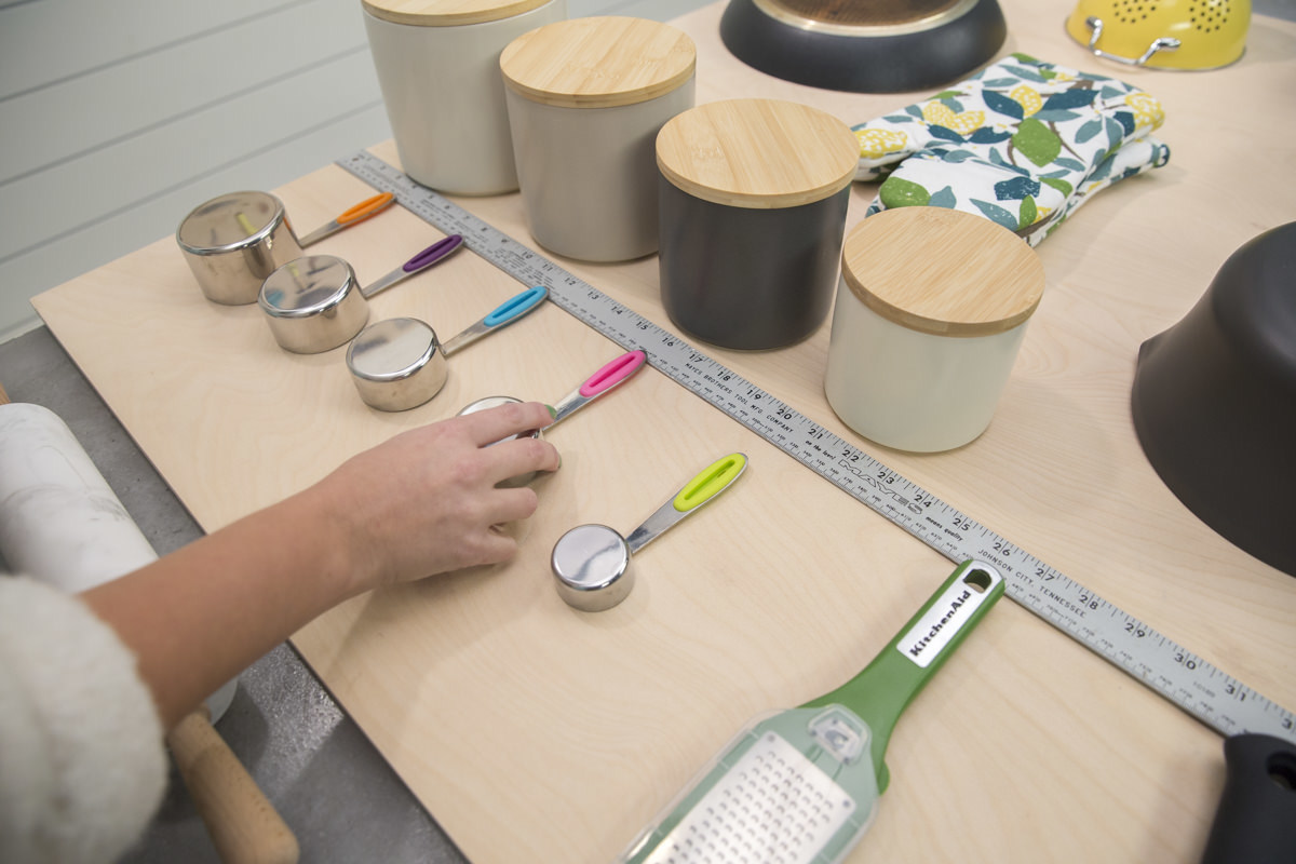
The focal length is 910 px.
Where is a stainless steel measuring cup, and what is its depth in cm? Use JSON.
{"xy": [251, 241], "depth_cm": 59.3}
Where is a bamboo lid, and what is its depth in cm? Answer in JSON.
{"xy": [597, 61], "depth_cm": 58.3}
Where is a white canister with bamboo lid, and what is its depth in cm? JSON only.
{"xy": [928, 326], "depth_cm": 45.2}
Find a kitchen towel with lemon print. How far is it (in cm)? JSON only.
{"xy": [1012, 145], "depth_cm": 66.7}
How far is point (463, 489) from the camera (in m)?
0.450
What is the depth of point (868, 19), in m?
0.772
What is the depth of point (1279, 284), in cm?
44.4
